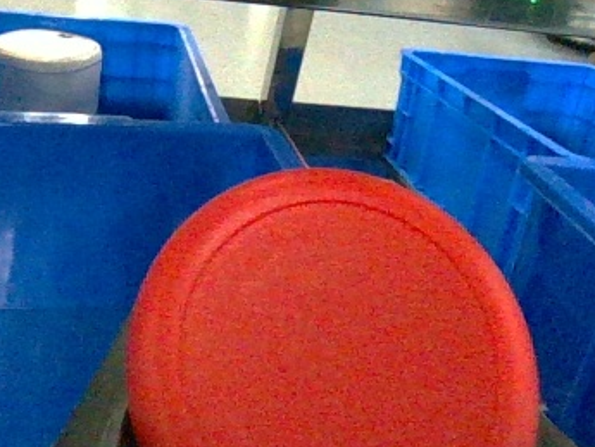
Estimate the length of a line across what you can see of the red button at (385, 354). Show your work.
True size ≈ 3.8 cm
Edges: (126, 354), (533, 354)
Apparent size = 533 − 126 = 407 px
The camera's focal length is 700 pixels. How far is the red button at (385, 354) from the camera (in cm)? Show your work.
Depth = focal length × true size / apparent size = 700 × 3.8 / 407 = 6.5 cm
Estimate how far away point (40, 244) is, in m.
0.565
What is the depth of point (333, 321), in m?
0.064
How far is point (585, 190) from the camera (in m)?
0.596
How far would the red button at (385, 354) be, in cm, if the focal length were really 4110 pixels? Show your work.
Depth = focal length × true size / apparent size = 4110 × 3.8 / 407 = 38.4 cm
